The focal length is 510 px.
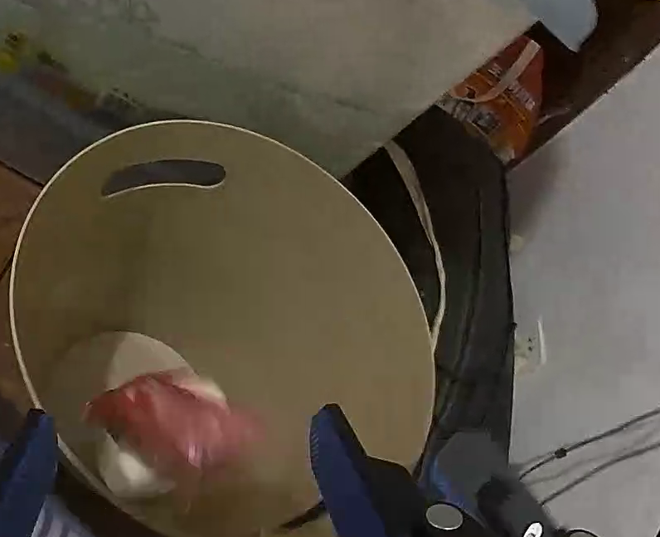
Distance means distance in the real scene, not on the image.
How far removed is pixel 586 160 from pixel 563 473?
1.944 feet

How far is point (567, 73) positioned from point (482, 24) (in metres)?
0.859

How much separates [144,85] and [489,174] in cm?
76.6

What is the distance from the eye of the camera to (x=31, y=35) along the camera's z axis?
0.250 meters

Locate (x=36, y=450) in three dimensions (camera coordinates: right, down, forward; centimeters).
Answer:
(-5.6, 3.7, 8.4)

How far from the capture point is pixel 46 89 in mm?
282

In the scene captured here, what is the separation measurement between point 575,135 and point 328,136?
0.865m

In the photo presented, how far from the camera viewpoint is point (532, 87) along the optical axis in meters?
0.950

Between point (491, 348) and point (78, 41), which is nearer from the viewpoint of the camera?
point (78, 41)

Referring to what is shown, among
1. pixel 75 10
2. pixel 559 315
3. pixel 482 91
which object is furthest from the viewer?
pixel 482 91

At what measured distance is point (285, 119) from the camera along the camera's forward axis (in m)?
0.298

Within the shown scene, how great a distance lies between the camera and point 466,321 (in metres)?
0.651

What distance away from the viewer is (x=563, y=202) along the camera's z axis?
0.913 m

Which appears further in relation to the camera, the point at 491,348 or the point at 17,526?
the point at 491,348

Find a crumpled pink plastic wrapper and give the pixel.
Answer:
(174, 417)

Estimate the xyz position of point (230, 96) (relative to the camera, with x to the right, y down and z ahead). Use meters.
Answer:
(-0.054, -0.100, 0.281)

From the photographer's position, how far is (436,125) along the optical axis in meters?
0.874

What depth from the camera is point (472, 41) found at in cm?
24.7
